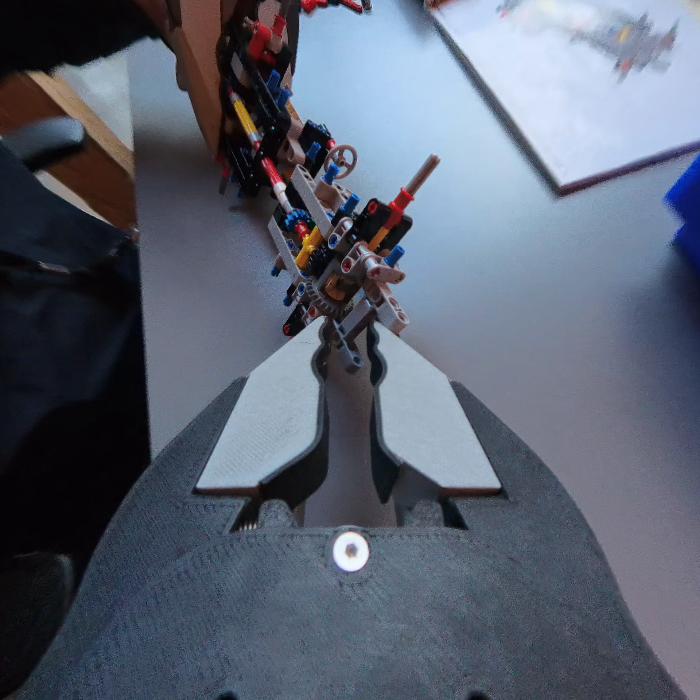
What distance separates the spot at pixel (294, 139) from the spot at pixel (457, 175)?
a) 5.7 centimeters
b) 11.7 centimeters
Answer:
b) 11.7 centimeters
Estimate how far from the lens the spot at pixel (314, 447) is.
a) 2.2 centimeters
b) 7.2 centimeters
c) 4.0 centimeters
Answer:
b) 7.2 centimeters
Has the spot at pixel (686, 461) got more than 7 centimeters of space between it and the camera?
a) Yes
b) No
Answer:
a) Yes
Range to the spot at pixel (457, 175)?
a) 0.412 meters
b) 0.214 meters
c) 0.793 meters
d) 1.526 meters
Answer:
b) 0.214 meters
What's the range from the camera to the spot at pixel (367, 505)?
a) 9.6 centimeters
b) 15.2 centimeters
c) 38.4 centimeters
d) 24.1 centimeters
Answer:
b) 15.2 centimeters
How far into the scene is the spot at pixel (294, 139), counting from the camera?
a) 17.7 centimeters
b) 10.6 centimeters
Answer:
a) 17.7 centimeters
